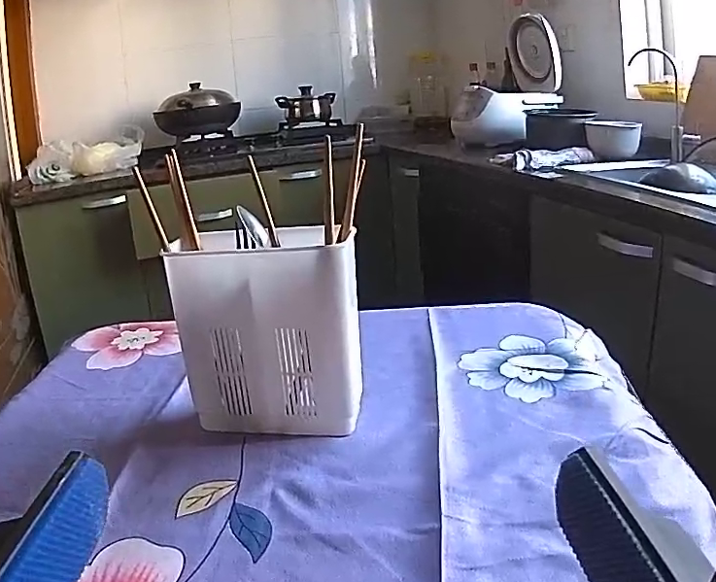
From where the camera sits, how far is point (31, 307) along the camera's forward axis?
1.88m

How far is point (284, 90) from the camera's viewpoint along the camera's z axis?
2.41 metres

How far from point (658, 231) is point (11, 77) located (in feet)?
6.85

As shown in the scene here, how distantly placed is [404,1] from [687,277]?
210.4cm

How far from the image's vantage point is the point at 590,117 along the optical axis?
1408mm

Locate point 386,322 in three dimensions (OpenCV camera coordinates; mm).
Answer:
(33, 36, 690)

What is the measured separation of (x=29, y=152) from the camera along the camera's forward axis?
200.8 centimetres

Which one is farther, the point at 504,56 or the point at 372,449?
the point at 504,56

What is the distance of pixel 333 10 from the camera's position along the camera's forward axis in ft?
7.80

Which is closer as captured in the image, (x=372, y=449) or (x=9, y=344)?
(x=372, y=449)

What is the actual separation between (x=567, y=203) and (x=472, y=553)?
0.88m

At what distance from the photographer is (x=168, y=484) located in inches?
16.32

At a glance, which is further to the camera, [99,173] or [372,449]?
[99,173]

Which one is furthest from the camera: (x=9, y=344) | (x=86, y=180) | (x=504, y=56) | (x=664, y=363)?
(x=504, y=56)

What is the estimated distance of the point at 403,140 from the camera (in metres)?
2.06

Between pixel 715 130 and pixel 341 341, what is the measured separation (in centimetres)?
122.7

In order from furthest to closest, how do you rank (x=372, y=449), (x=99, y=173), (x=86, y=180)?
1. (x=99, y=173)
2. (x=86, y=180)
3. (x=372, y=449)

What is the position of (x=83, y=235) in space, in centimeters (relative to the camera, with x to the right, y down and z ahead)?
(-89.0, -18.3, 179.7)

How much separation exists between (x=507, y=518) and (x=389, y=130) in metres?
2.20

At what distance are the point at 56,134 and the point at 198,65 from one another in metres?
0.65

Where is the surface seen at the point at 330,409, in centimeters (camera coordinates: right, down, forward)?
(-2.1, 9.2, 46.0)

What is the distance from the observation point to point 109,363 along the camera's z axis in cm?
62.9

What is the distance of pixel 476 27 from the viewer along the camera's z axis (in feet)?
7.30
